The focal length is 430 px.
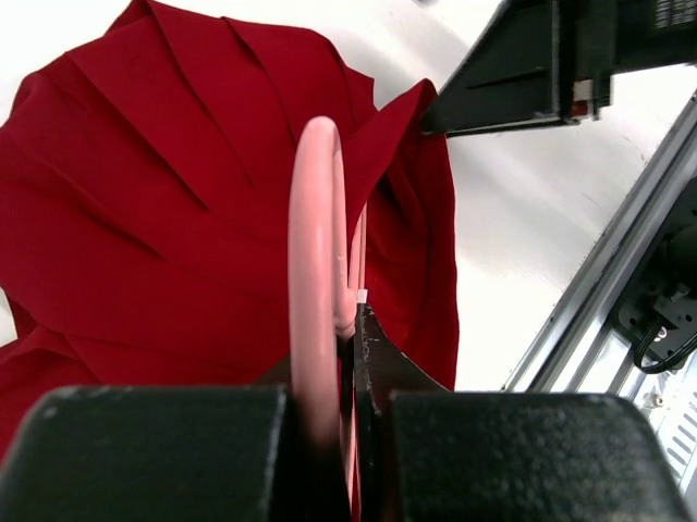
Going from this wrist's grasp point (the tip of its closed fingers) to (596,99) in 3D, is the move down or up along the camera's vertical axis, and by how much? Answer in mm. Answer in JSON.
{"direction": "up", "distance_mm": 102}

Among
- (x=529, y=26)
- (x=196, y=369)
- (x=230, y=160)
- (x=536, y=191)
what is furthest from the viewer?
(x=536, y=191)

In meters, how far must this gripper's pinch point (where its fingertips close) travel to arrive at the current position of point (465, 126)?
0.17

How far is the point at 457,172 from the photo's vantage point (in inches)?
14.90

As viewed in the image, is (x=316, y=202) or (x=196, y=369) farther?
(x=196, y=369)

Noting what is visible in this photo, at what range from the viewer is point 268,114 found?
31.8 cm

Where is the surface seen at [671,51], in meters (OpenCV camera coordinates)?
(0.154, -0.103, 0.204)

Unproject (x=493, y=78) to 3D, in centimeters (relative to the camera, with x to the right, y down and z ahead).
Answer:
(8.1, -10.6, 24.2)

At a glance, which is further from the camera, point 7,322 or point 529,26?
point 7,322

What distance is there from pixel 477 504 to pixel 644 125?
52.4cm

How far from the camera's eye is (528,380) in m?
0.33

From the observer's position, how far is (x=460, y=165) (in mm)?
381

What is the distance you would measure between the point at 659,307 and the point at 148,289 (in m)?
0.39

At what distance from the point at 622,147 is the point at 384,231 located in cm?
28.1

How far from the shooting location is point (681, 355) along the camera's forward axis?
1.136 feet

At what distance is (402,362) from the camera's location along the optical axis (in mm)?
93

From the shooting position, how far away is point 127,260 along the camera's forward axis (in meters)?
0.27

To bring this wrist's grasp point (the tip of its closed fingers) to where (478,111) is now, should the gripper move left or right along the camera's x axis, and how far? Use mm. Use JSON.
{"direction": "right", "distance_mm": 77}

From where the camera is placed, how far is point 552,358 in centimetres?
34.4

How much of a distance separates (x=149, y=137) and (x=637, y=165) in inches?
17.29

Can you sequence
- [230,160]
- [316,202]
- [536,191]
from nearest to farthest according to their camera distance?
[316,202] → [230,160] → [536,191]

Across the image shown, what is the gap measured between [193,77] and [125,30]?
4.9 cm

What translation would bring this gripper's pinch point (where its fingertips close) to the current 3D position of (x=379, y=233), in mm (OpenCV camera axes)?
(22, -41, 168)

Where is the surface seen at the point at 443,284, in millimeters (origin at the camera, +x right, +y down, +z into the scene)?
(68, 15, 315)

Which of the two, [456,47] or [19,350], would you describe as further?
[456,47]

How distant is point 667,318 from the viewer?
0.35 metres

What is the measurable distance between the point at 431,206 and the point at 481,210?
7.5 centimetres
